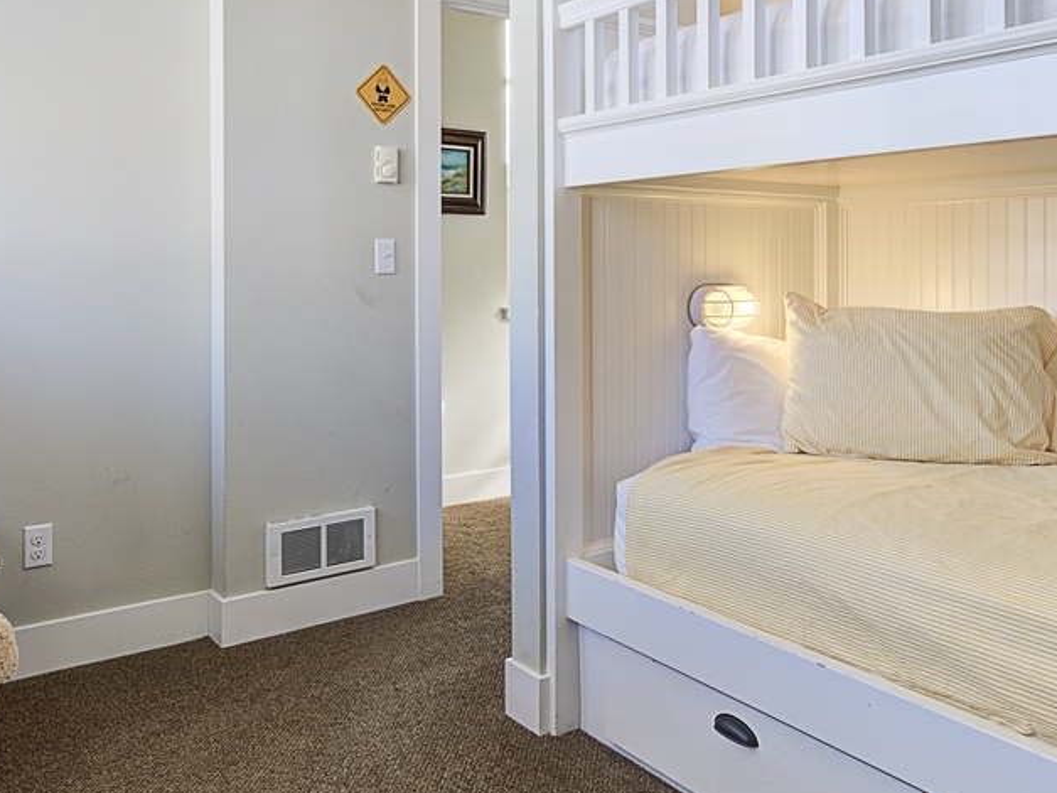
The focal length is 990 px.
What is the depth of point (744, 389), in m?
2.244
